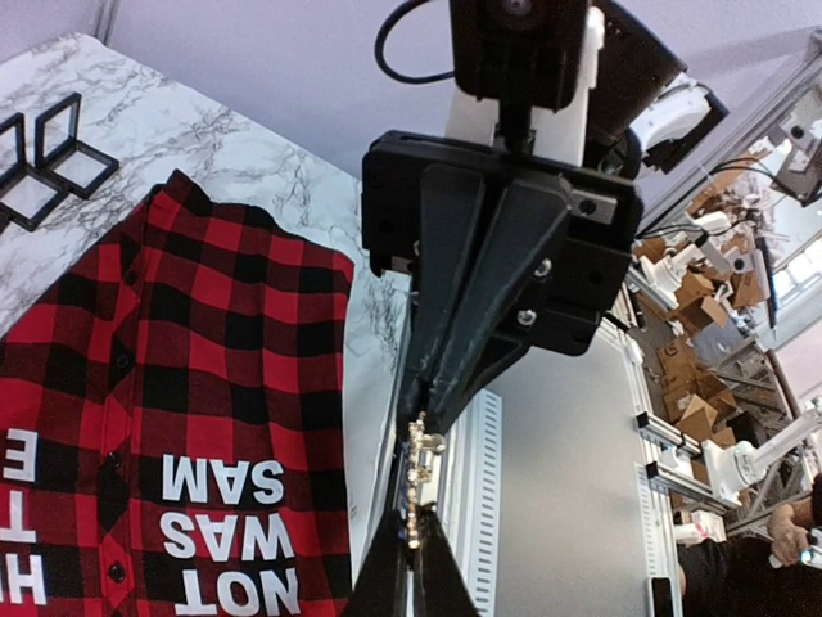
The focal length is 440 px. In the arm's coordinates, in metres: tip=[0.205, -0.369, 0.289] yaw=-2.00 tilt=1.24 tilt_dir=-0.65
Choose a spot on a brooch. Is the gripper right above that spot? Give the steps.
Brooch: at (414, 478)
Spot straight below the gripper: (213, 577)
Error right in the picture ≈ -0.010 m, after correcting for the viewing angle (in raw pixels, the point is right of the landing spot)
Error up in the picture ≈ 0.007 m
Picture right, in the arm's axes = (cos(yaw), sin(yaw)) = (cos(-2.00), sin(-2.00)) = (-0.416, -0.909)
Picture up, in the arm's axes = (-sin(yaw), cos(yaw)) = (0.909, -0.416)
Move = error right × picture right + error up × picture up = -0.010 × (-0.416, -0.909) + 0.007 × (0.909, -0.416) = (0.011, 0.006) m
Goal = tip + move = (0.205, -0.369) + (0.011, 0.006) = (0.216, -0.363) m
Distance to move = √(0.011² + 0.006²) = 0.013 m
Lined up (within 0.02 m)? 0.013 < 0.02, so yes
